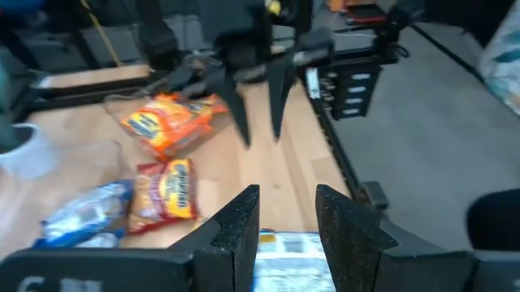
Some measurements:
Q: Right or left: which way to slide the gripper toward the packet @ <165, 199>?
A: Easy: left.
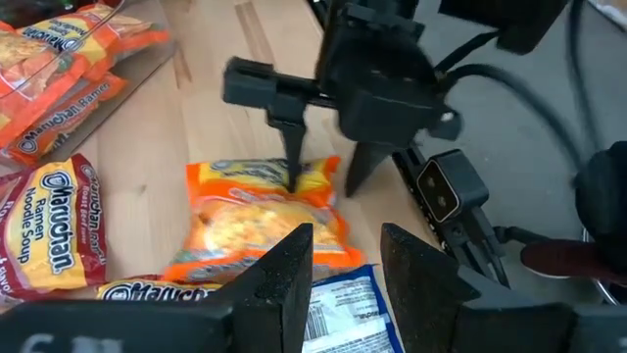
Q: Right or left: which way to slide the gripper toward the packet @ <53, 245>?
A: Easy: left.
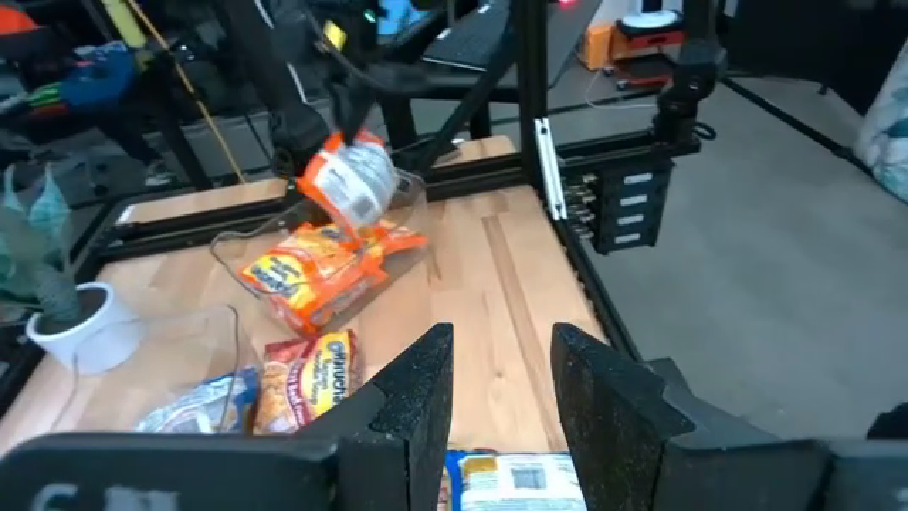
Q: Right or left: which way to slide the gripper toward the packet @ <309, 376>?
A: Easy: left.
